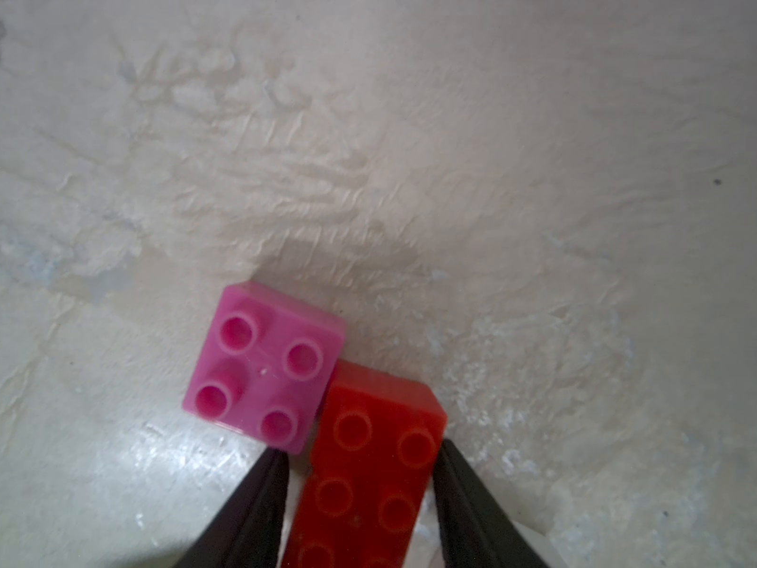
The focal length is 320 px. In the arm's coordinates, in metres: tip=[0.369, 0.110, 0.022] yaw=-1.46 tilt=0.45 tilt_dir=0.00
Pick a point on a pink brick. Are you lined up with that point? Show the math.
Pink brick: pixel (272, 346)
Where the gripper would land: (362, 463)
Gap right in the image: about -0.023 m
Gap up in the image: about 0.036 m
Image right, in the arm's axes = (cos(yaw), sin(yaw)) = (cos(-1.46), sin(-1.46)) = (0.111, -0.994)
Image up, in the arm's axes = (-sin(yaw), cos(yaw)) = (0.994, 0.111)
Move = gap right * image right + gap up * image up = -0.023 * (0.111, -0.994) + 0.036 * (0.994, 0.111) = (0.033, 0.027) m
Goal = tip + move = (0.369, 0.110) + (0.033, 0.027) = (0.402, 0.137) m
Distance to move = sqrt(0.033^2 + 0.027^2) = 0.043 m
Lined up (within 0.02 m)? 0.043 >= 0.02, so no
